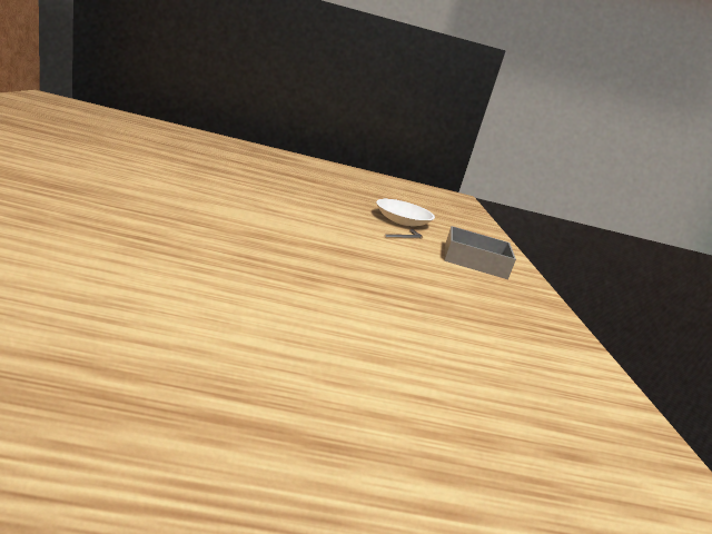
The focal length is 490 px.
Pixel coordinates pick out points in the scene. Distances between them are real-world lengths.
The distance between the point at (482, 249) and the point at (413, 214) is 16.4 centimeters.
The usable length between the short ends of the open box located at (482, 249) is 7.0 centimeters.
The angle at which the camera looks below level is 22°.
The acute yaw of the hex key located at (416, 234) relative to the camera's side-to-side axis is 32°.
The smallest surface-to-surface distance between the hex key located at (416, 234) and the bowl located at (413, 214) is 0.8 centimeters.
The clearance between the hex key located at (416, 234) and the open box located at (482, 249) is 2.9 centimeters.
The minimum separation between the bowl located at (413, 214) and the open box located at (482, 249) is 3.8 centimeters.
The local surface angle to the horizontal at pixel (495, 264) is 90°.
